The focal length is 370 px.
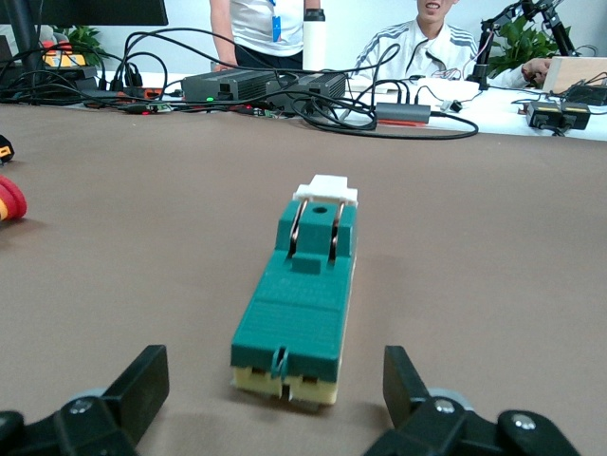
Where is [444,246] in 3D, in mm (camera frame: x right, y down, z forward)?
(100, 10, 266)

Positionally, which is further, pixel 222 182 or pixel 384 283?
pixel 222 182

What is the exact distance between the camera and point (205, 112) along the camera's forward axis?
2.229ft

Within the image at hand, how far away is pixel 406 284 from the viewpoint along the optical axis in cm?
22.5

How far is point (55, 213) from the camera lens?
0.307m

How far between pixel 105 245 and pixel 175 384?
145 mm

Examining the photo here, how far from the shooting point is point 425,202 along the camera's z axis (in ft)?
1.093

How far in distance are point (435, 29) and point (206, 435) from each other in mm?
1895

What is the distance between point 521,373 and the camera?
0.545 ft

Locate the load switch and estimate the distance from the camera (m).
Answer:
(299, 304), 0.163 m

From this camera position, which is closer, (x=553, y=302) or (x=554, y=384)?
(x=554, y=384)

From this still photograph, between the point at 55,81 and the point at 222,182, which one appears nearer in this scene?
the point at 222,182

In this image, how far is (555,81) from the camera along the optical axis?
1.045m

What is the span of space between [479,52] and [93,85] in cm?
125.3

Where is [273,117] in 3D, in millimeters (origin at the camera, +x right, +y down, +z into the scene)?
(-58, -204, 653)

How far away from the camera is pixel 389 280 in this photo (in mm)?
229

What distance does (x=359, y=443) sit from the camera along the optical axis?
137 mm

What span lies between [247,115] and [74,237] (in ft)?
1.491
